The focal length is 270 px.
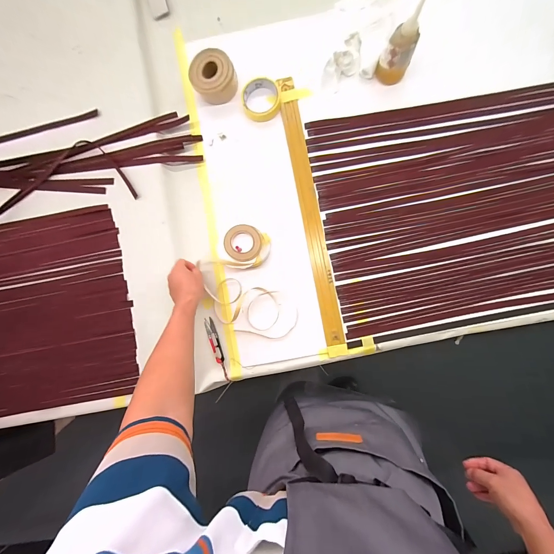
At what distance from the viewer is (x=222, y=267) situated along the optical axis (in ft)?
2.102

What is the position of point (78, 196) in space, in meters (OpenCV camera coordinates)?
(-0.466, -0.189, 0.642)

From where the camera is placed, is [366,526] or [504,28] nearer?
[366,526]

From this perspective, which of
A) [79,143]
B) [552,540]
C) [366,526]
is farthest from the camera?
[79,143]

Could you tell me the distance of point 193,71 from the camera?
60.9 centimetres

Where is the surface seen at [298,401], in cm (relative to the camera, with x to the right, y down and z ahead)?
(4.6, 26.8, 58.8)

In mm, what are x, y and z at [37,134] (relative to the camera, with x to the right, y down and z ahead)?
(-563, -335, 643)

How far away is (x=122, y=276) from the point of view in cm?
64.4

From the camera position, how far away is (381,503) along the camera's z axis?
10.87 inches

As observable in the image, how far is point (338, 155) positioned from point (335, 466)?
2.049 ft

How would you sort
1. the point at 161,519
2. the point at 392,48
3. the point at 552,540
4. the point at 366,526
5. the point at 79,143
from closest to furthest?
1. the point at 161,519
2. the point at 366,526
3. the point at 552,540
4. the point at 392,48
5. the point at 79,143

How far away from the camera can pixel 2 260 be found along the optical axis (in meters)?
0.688

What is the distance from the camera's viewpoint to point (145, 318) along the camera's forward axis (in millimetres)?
638

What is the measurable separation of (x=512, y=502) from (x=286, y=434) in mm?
360

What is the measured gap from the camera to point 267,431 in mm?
548

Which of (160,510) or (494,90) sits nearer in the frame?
(160,510)

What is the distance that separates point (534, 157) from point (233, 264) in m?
0.729

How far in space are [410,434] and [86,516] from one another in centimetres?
58.3

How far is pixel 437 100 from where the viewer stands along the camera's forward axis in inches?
25.65

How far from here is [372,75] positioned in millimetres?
630

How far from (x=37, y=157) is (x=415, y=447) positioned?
1.058 m

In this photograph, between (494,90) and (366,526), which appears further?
(494,90)

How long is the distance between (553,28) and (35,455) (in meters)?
1.767
